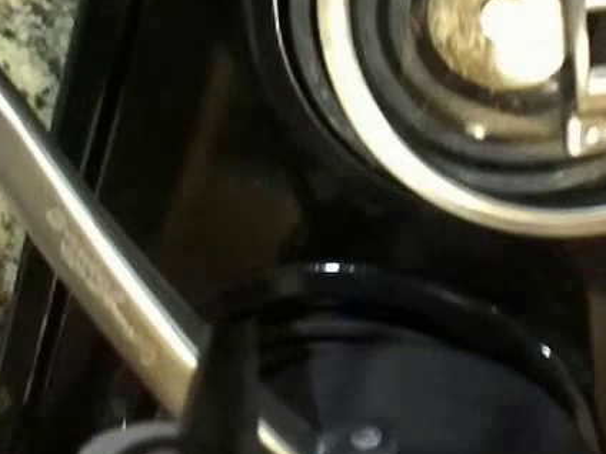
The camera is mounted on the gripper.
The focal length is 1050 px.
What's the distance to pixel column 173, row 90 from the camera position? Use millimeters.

405mm.

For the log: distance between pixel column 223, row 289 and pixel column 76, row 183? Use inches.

6.0in.

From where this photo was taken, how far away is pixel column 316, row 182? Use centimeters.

41.7cm.

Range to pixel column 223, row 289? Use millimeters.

449mm.

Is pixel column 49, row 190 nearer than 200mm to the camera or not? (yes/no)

No.

